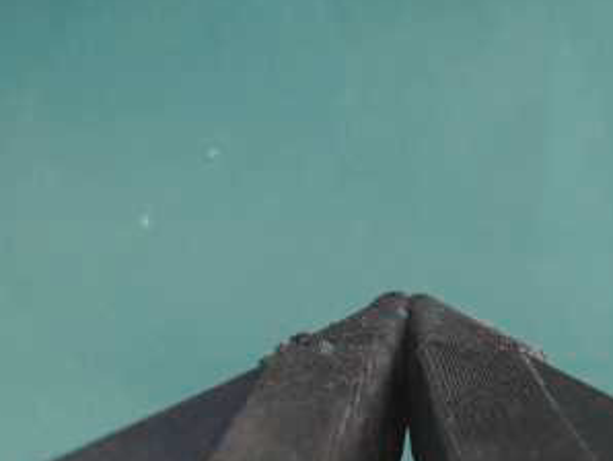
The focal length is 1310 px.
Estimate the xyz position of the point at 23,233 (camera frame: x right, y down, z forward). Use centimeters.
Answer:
(-9.5, 0.1, 44.6)

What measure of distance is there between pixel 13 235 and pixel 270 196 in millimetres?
87

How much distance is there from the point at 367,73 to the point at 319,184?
0.131ft

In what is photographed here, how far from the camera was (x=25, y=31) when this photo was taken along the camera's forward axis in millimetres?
435

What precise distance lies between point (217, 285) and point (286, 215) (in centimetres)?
3.4

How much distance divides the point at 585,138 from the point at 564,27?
37 mm

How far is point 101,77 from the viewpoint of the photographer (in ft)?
1.433

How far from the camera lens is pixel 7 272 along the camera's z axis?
0.448 metres

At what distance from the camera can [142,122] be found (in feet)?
1.439

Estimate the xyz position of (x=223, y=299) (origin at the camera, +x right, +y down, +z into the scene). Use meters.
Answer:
(-0.028, 0.023, 0.447)

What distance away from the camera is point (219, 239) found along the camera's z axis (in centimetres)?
44.4

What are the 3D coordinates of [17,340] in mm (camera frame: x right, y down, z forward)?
(-98, 38, 452)

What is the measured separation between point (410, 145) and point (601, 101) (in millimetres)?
65

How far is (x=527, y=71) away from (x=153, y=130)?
12.5 centimetres

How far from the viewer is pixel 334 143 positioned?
437mm

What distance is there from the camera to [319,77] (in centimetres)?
43.4

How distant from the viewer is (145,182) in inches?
17.39

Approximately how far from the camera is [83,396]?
0.454 meters
